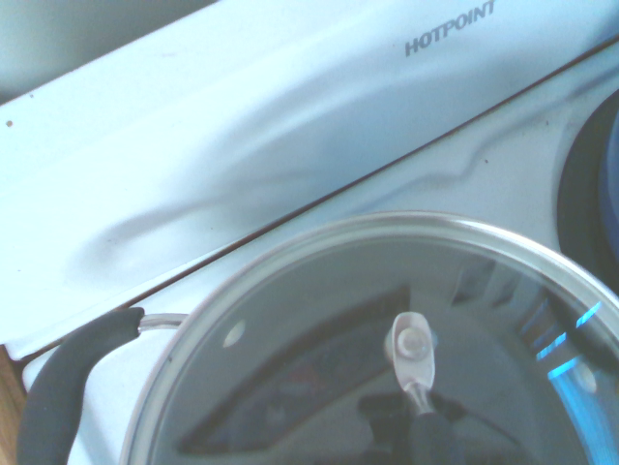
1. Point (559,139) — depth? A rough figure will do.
31 cm
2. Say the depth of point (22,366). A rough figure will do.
27 cm
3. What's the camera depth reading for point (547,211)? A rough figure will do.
30 cm
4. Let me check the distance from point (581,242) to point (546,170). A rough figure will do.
4 cm
